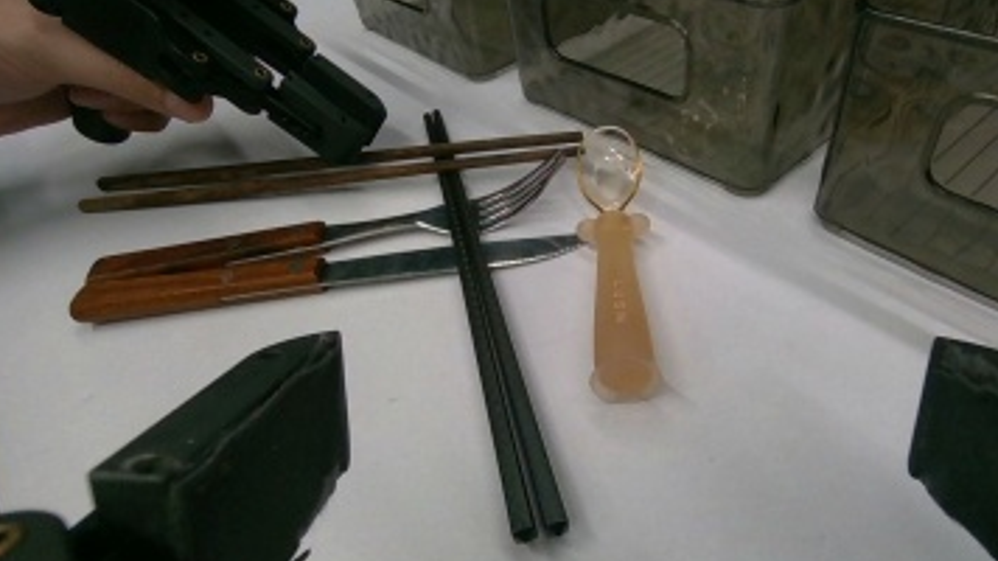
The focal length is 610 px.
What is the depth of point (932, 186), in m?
0.184
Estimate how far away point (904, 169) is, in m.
0.188
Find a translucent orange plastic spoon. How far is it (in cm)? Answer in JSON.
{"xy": [626, 377], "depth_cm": 18.1}
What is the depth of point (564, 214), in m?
0.250
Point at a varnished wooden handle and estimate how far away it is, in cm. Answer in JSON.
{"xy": [152, 295], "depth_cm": 23.4}
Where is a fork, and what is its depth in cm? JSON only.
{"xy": [312, 237], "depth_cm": 24.7}
